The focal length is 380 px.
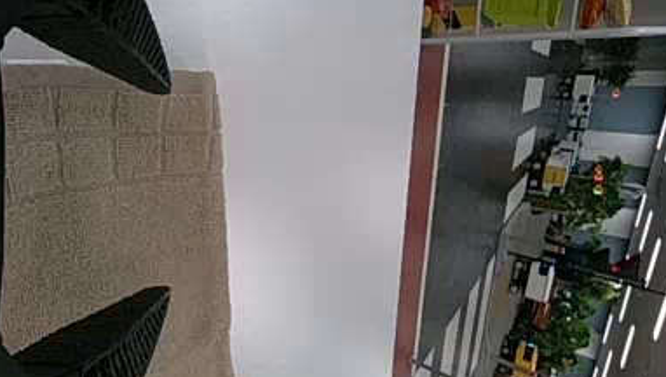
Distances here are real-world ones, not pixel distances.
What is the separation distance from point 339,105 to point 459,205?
3843 millimetres

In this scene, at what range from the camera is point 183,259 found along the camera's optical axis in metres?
0.28

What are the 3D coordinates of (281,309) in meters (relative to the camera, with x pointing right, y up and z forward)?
(-0.054, -0.127, 0.395)

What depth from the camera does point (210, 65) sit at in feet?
0.89

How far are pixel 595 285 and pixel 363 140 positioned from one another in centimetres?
1161.2

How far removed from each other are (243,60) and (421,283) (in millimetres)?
3401

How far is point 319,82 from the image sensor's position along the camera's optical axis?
0.38 m

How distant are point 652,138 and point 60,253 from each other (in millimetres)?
13392

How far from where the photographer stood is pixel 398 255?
0.64 metres

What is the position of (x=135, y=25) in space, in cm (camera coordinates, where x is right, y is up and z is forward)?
(-8.2, 6.7, 15.2)

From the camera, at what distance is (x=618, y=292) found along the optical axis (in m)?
9.48

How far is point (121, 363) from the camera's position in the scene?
0.502ft

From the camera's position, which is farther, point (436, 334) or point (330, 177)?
point (436, 334)

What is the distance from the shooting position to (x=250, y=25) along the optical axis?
29.3cm

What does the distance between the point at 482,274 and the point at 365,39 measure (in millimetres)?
5584

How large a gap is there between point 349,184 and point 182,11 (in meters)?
0.27

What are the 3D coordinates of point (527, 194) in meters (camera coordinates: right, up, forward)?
(4.002, -0.126, 7.878)

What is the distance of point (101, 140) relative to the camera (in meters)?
0.22

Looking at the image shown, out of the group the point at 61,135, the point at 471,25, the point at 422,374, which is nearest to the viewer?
the point at 61,135

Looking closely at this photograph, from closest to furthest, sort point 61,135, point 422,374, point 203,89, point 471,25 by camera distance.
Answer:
point 61,135 < point 203,89 < point 471,25 < point 422,374

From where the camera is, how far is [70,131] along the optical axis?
0.20 metres

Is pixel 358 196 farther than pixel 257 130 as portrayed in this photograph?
Yes
